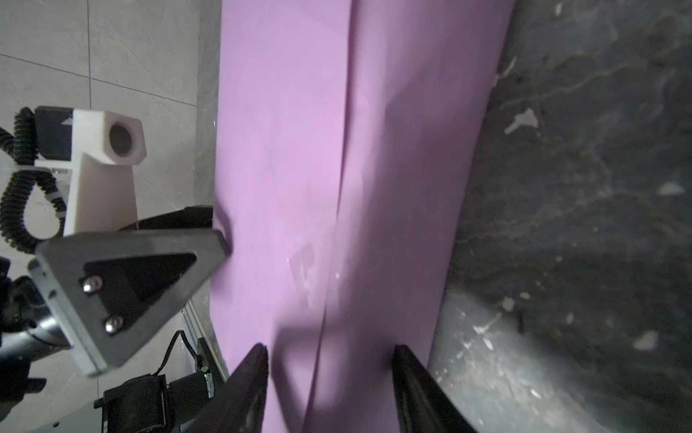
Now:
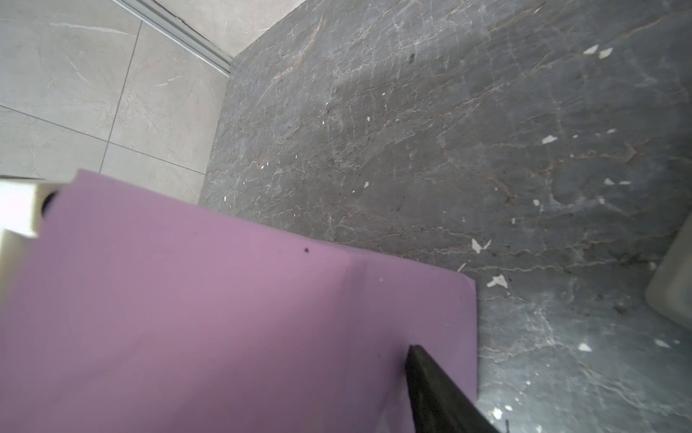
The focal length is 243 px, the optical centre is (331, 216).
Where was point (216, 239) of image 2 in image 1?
moved
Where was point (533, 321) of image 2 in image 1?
[578, 167]
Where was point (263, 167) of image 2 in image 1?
hidden
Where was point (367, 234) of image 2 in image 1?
hidden
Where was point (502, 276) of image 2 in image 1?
[530, 111]
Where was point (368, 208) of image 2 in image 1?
hidden
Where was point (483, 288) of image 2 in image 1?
[498, 138]
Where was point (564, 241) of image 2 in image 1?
[663, 5]
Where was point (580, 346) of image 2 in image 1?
[664, 188]
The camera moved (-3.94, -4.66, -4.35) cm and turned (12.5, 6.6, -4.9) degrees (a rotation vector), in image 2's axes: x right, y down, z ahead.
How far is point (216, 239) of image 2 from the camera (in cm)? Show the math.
In image 1: it moved, so can't triangulate
Depth: about 5.9 cm
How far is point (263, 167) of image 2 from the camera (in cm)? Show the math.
In image 1: hidden, so can't triangulate
Depth: about 39.4 cm
